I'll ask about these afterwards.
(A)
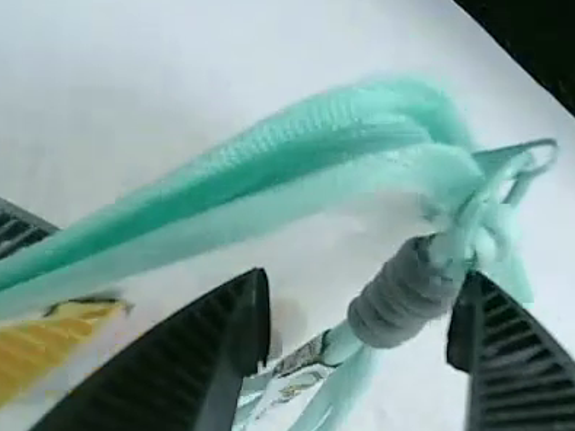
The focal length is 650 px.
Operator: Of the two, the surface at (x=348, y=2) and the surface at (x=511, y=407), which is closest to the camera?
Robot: surface at (x=511, y=407)
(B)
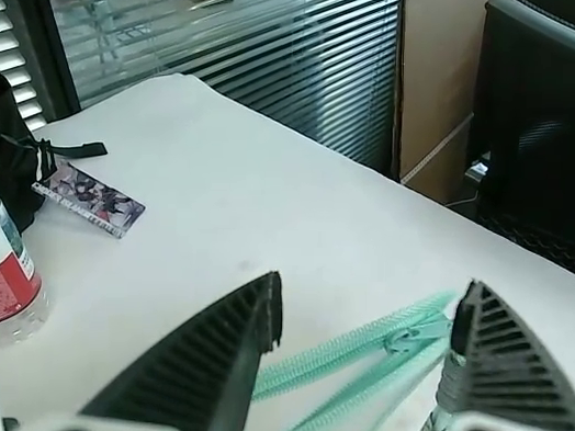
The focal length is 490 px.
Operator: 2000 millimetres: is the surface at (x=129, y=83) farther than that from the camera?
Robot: nope
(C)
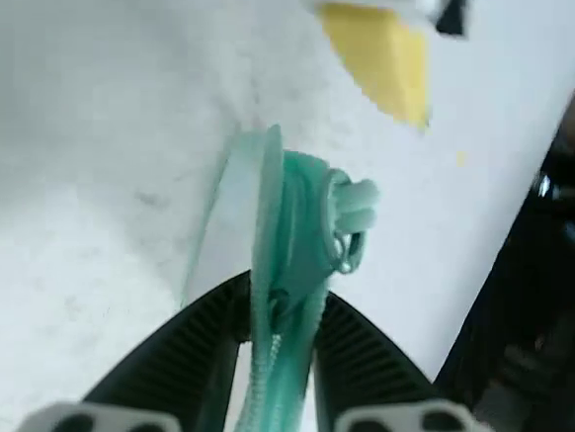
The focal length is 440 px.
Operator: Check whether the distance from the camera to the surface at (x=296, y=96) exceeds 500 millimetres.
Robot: nope
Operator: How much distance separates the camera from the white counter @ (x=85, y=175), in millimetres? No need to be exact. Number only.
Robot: 251
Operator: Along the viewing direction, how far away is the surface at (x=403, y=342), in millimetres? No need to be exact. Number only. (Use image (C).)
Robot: 488
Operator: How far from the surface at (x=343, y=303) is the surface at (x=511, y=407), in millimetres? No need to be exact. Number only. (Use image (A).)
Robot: 243
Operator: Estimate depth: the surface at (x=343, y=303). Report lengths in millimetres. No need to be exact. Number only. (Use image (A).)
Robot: 335
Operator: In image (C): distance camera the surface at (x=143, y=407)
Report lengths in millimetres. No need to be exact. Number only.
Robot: 81
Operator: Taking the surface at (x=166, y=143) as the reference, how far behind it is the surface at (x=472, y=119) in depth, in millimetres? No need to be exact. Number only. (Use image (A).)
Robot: 79
